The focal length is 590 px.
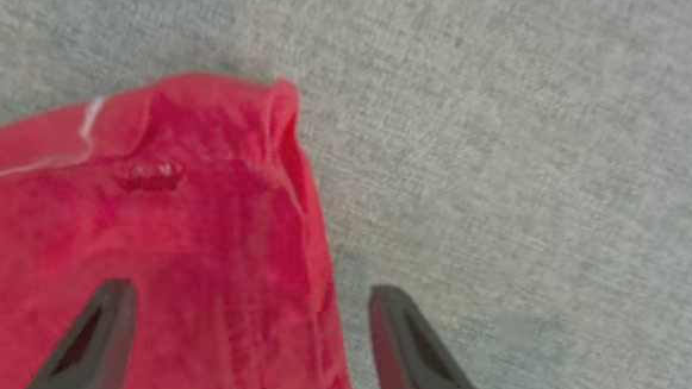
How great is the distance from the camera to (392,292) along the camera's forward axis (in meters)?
0.109

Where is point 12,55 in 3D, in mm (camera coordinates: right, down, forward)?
(-60, -26, 99)

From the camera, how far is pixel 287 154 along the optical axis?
0.113 meters

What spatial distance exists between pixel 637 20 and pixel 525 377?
80 millimetres

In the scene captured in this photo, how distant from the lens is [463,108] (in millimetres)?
127

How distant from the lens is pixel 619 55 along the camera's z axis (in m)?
0.135

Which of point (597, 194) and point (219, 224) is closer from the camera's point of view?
point (219, 224)

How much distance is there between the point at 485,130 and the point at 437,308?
3.9cm

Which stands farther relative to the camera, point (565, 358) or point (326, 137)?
point (565, 358)

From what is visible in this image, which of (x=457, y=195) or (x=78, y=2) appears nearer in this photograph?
(x=78, y=2)

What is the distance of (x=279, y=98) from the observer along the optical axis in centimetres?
11.2

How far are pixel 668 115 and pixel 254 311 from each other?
98 mm

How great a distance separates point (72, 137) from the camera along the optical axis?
0.102 meters

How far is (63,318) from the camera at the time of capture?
0.105 metres

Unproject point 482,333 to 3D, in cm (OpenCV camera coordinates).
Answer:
(3.0, 3.1, 13.7)

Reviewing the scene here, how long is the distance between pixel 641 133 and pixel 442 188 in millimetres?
45

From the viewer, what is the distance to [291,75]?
115 mm

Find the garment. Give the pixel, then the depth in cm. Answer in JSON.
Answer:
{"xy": [205, 139], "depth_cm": 10.6}
